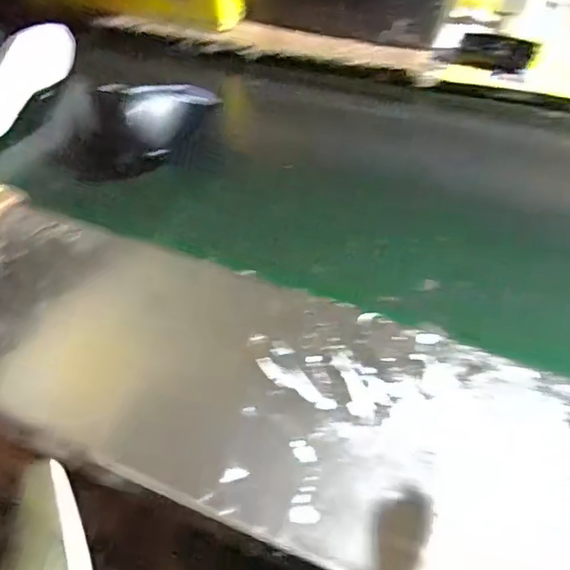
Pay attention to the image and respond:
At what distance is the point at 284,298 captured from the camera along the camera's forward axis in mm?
509

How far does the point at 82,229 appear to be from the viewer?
564mm

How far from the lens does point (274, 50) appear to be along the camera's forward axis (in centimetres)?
84.0

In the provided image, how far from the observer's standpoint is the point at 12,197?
60.0 centimetres

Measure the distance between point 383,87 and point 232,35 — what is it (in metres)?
0.260

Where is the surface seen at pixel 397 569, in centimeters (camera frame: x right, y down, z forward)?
(7.3, 18.7, 35.6)

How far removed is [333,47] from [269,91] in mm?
122

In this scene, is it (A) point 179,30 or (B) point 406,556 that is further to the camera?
(A) point 179,30

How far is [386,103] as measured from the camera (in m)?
0.809

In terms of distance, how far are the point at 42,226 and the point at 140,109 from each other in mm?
183

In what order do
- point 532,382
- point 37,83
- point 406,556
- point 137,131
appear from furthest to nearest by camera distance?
1. point 37,83
2. point 137,131
3. point 532,382
4. point 406,556

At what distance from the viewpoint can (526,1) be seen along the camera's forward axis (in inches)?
31.60

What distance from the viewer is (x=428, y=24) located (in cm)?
79.3

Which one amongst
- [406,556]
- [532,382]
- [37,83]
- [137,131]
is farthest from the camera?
[37,83]

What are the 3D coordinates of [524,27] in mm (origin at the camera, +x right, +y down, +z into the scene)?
(354, -384, 803)

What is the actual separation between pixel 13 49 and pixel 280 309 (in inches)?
22.92

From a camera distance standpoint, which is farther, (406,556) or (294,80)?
(294,80)

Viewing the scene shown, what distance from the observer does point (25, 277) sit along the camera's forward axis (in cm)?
51.1

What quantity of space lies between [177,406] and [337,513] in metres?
0.426

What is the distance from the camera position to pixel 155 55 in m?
0.840

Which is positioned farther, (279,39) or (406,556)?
(279,39)

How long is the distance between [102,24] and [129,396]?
60.8cm

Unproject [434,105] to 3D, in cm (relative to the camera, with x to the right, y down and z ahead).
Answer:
(21.8, -26.4, 78.4)
